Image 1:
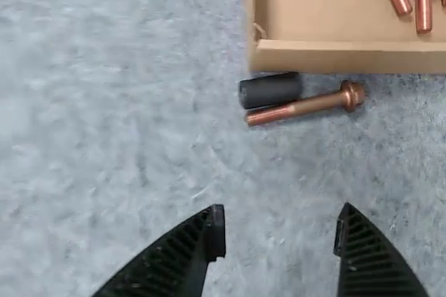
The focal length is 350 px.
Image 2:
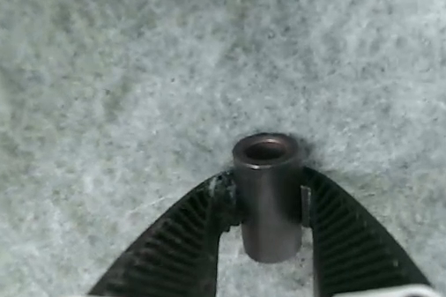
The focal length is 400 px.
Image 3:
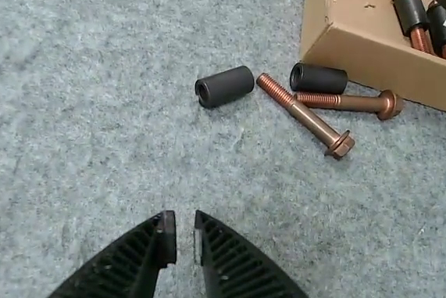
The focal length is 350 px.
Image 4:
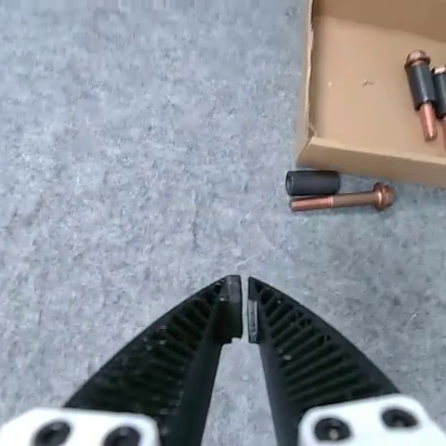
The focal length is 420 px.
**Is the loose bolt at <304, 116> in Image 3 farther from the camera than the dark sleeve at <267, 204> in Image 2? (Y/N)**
Y

